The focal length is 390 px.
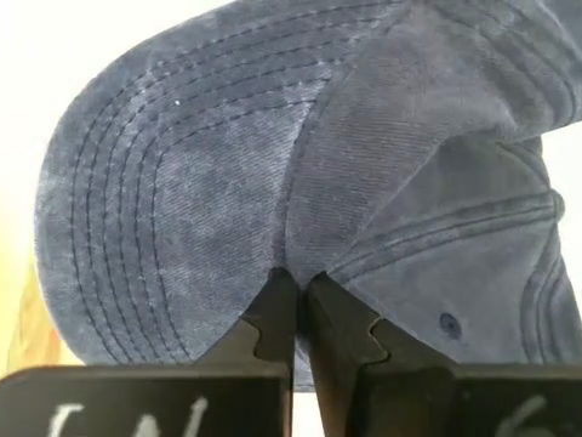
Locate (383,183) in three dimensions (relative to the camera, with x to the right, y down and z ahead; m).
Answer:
(0.025, -0.009, 0.107)

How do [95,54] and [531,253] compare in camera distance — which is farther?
[95,54]

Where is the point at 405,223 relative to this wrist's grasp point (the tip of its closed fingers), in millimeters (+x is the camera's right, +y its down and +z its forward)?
(31, -18, 10)

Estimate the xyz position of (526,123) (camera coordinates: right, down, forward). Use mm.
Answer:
(82, -33, 142)

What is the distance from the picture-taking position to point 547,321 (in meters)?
0.140

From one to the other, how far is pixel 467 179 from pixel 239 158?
0.075m

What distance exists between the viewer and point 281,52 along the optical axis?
104mm

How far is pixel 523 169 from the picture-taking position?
140 millimetres

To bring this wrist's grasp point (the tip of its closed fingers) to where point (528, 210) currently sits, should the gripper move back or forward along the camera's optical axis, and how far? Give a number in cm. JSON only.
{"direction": "forward", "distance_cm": 2.9}

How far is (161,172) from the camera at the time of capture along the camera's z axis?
0.336 feet

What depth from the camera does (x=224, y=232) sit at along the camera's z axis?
10.4 cm

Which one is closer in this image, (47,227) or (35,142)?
(47,227)

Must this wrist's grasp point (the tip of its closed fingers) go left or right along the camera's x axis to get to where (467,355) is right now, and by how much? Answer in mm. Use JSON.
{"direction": "right", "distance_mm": 53}

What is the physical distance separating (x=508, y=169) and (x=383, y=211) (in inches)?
2.10

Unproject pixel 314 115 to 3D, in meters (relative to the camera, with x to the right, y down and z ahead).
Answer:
(0.006, -0.027, 0.104)

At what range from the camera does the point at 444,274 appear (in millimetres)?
126

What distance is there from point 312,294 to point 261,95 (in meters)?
0.053

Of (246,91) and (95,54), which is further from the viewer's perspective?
(95,54)

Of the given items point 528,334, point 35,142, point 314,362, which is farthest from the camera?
point 35,142

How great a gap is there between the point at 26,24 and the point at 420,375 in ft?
0.831

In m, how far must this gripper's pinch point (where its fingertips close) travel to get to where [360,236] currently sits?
0.023

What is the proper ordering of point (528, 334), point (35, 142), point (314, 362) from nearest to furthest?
point (314, 362) → point (528, 334) → point (35, 142)

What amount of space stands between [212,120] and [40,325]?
0.585 ft

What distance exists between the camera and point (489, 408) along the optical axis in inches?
1.45

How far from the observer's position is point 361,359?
6.1 cm

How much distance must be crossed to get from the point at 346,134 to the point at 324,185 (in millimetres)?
15

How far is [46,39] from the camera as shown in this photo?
0.668ft
